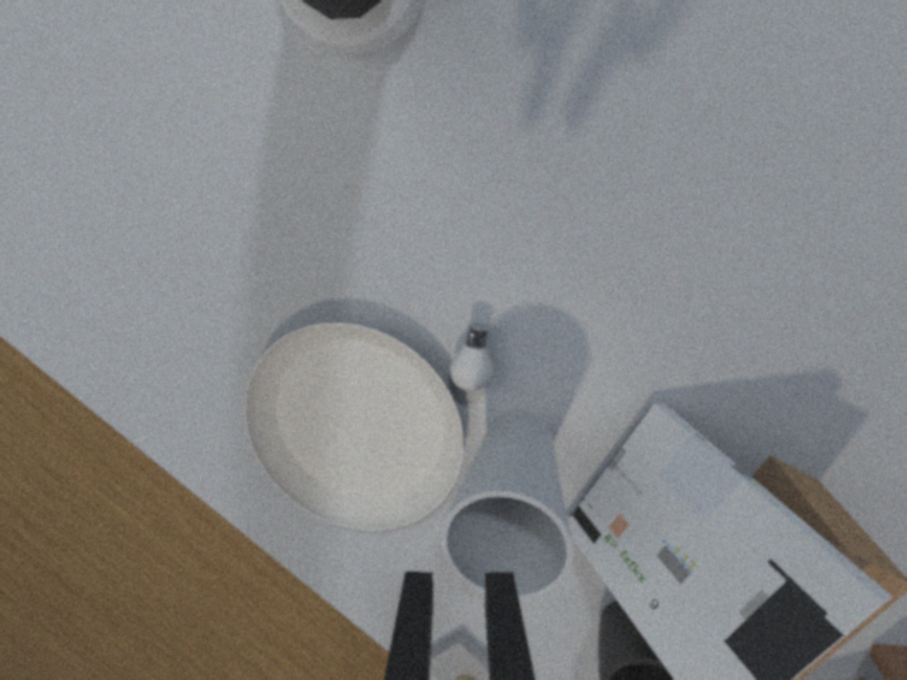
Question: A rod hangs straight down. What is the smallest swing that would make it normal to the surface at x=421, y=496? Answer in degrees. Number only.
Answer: 39

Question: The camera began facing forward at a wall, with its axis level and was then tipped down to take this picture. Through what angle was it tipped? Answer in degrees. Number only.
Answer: 69

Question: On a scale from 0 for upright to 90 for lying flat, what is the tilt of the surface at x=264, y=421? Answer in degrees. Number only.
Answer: 50

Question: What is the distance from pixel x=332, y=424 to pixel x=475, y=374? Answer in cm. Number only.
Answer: 12.8

